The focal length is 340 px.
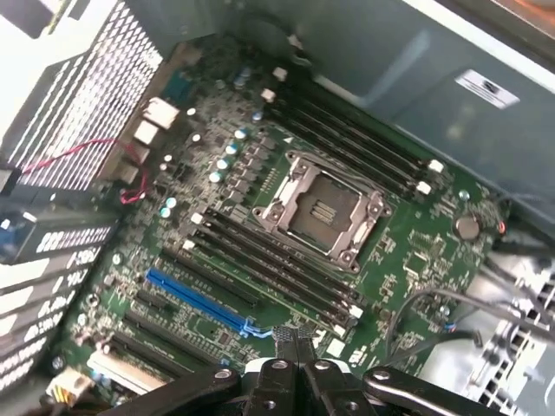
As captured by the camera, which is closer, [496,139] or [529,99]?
[529,99]

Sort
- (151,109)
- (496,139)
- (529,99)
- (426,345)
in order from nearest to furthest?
1. (529,99)
2. (496,139)
3. (151,109)
4. (426,345)

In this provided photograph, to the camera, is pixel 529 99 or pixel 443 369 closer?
pixel 529 99

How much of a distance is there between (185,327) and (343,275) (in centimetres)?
14.3

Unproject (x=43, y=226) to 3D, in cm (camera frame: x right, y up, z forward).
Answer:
(-12.8, -0.8, 18.6)

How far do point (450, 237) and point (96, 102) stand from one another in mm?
291

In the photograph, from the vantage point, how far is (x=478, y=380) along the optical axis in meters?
0.307

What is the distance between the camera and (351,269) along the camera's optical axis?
0.962 ft

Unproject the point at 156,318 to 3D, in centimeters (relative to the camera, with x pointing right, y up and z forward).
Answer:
(-10.2, -9.1, 29.0)

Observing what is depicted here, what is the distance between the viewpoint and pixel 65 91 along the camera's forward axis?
17.6 centimetres

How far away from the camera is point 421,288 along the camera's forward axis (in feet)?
0.951

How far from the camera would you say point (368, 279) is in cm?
29.4

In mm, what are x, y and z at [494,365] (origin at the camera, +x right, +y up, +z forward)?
(196, -138, 304)

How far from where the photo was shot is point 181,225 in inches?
11.38

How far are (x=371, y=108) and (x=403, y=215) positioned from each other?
0.095 meters

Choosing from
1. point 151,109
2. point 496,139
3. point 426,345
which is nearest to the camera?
point 496,139

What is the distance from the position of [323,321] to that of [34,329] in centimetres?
22.2

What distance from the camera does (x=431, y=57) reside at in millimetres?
186

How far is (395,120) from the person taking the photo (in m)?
0.277

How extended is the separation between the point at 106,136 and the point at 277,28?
14.4 centimetres

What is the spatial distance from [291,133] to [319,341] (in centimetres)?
18.0

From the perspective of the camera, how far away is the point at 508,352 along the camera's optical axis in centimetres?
29.4

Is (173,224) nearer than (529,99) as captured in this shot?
No
